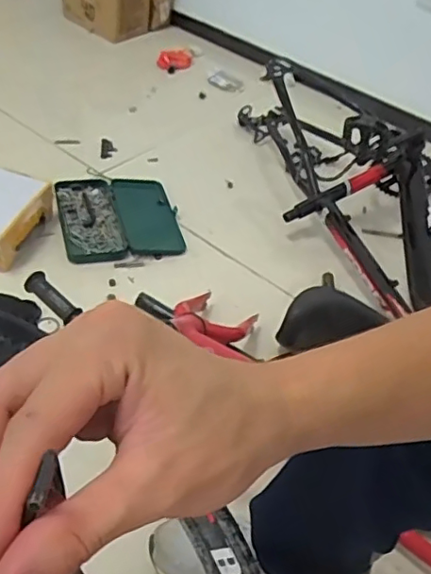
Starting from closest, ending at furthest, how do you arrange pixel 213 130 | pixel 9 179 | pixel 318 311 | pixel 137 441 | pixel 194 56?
1. pixel 137 441
2. pixel 318 311
3. pixel 9 179
4. pixel 213 130
5. pixel 194 56

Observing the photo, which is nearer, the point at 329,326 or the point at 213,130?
the point at 329,326

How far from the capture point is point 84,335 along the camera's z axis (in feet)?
0.614

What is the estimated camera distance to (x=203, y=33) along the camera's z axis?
75.50 inches

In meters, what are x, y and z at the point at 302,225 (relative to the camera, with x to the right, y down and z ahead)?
(0.193, -0.137, 1.369)

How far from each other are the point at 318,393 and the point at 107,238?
999 millimetres

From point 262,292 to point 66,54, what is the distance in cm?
102.9

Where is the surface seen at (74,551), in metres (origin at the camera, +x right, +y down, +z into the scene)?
(-0.042, 0.078, 0.162)

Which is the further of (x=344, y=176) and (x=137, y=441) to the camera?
(x=344, y=176)

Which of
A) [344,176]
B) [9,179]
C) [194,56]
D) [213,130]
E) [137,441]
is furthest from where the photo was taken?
[194,56]

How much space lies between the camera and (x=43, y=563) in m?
0.157

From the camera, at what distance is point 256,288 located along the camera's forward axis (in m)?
1.178

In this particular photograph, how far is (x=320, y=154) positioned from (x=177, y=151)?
36.8 centimetres

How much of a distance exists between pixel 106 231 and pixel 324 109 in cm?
96.5

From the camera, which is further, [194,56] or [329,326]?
[194,56]

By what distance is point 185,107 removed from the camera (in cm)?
165.5

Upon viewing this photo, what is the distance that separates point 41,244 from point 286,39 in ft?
3.733

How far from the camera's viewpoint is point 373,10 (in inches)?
72.05

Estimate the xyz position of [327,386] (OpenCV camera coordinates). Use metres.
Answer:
(0.044, 0.040, 0.232)

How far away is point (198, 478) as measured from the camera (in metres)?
0.188

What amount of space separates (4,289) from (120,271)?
0.741 ft

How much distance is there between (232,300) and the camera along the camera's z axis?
3.734 ft

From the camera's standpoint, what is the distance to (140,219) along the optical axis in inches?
49.06
